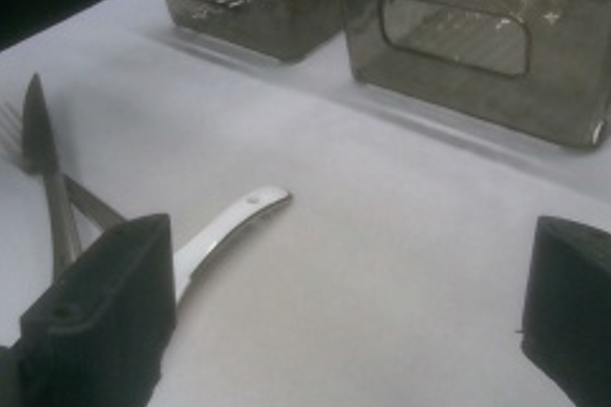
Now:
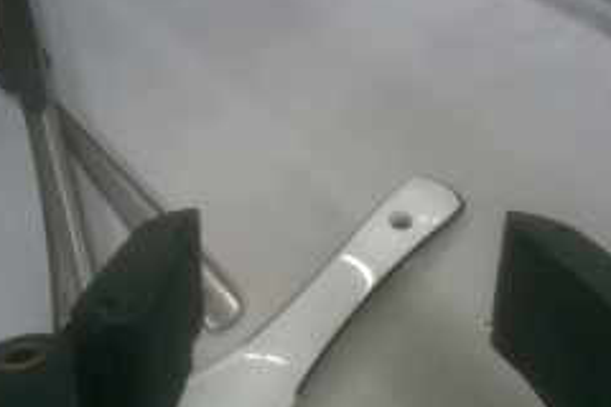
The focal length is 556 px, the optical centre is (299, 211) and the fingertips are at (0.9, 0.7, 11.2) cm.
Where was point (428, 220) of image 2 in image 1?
[269, 199]
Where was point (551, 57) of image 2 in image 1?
[347, 129]
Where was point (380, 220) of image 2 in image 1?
[242, 200]
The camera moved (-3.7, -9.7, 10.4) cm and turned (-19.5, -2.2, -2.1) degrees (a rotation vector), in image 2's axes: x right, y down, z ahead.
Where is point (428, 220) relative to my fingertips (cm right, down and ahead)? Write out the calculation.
Same point in image 1: (269, 199)
Lens distortion: small
Without the rotation = (269, 199) rotated by (19.5, 2.2, 2.1) degrees = (293, 0)
Parallax in y = 0 − 220 = -220 px
Pixels from centre = 0 − 211 = -211 px
Depth = (focal length × move down − pixels from centre × move ahead) / parallax = (556 × (-9.7) − (-211) × 10.4) / (-220) = (-5393.2 − (-2194.4)) / (-220) = -3198.8 / (-220) = 14.5 cm
Right of the camera = (x − centre x) × depth / focal length = (428 − 299) × 14.5 / 556 = 3.4 cm
Down from the camera = (y − centre y) × depth / focal length = (220 − 211) × 14.5 / 556 = 0.2 cm
From the fingertips = (right, down, depth) − fingertips = (3.4, 0.2, 14.5) − (0.9, 0.7, 11.2) = (2.5, -0.5, 3.3) cm
Between the fingers? no
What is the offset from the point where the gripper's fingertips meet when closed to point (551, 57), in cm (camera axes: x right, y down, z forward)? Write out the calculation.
Same point in image 1: (347, 129)
Lens distortion: small
Without the rotation = (347, 129) rotated by (19.5, 2.2, 2.1) degrees = (383, -82)
Parallax in x = 383 − 551 = -168 px
Pixels from centre = 383 − 299 = 84 px
Depth = (focal length × move right − pixels from centre × move ahead) / parallax = (556 × (-3.7) − 84 × 10.4) / (-168) = (-2057.2 − 873.6) / (-168) = -2930.8 / (-168) = 17.4 cm
Right of the camera = (x − centre x) × depth / focal length = (551 − 299) × 17.4 / 556 = 7.9 cm
Down from the camera = (y − centre y) × depth / focal length = (57 − 211) × 17.4 / 556 = -4.8 cm
From the fingertips = (right, down, depth) − fingertips = (7.9, -4.8, 17.4) − (0.9, 0.7, 11.2) = (7.0, -5.5, 6.2) cm
Between the fingers? no
